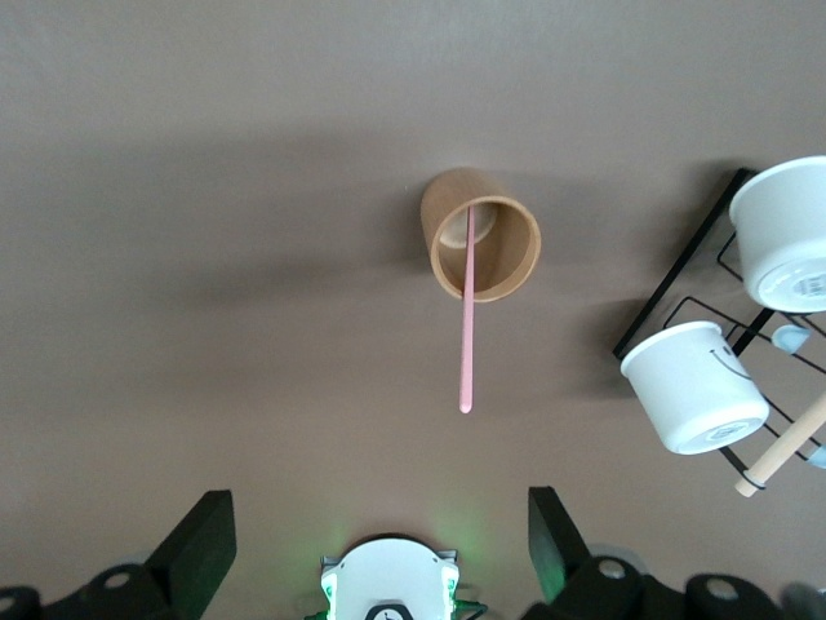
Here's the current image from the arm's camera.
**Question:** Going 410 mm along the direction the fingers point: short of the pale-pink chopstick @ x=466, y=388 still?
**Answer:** Nope.

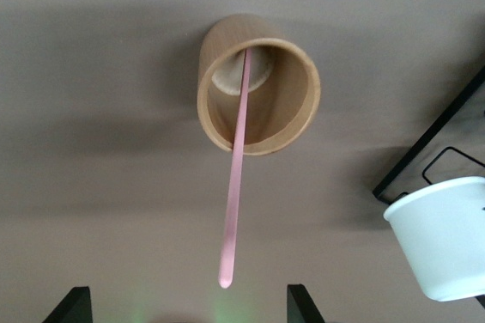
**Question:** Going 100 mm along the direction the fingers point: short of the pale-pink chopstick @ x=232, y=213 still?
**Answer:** Nope.

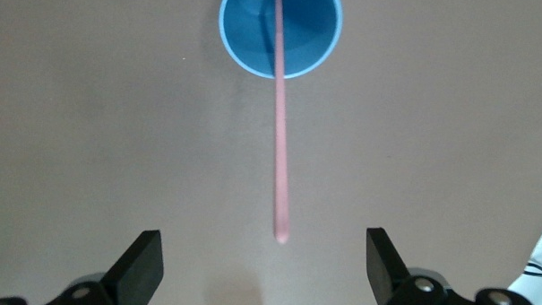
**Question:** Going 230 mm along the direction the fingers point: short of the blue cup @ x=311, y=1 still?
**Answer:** Nope.

